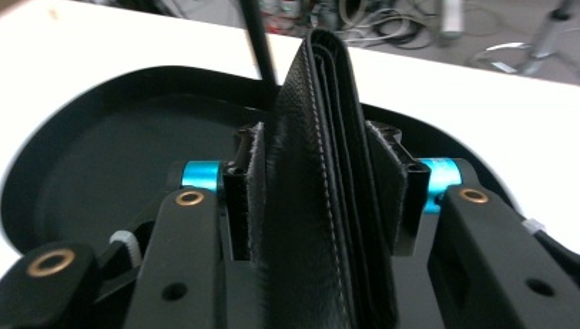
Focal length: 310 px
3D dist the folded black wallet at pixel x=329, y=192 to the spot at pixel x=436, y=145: 11.6 cm
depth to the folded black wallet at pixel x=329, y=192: 8.5 cm
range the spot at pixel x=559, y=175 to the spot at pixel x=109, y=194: 27.3 cm
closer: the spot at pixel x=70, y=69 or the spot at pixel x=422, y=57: The spot at pixel x=70, y=69
